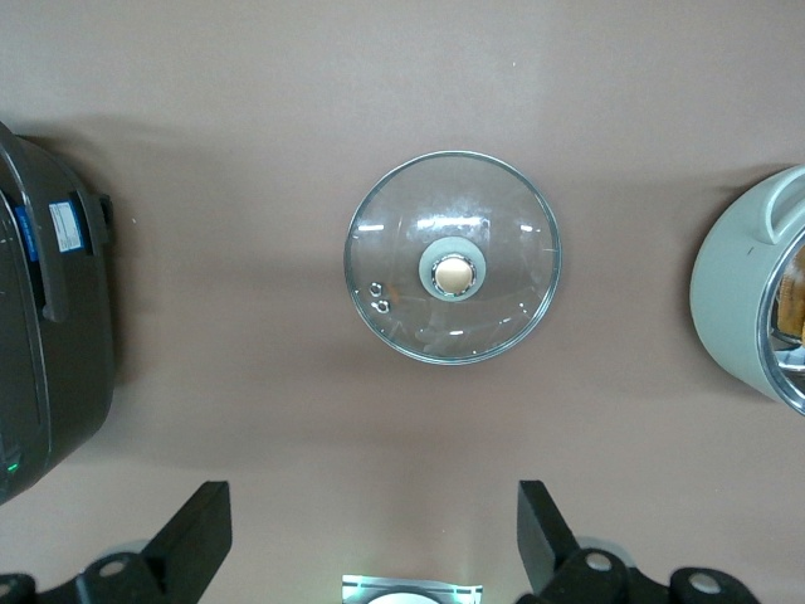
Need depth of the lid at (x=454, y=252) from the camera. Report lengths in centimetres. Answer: Close to 50.1 cm.
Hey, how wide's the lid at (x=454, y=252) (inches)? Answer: Somewhere near 9.4 in.
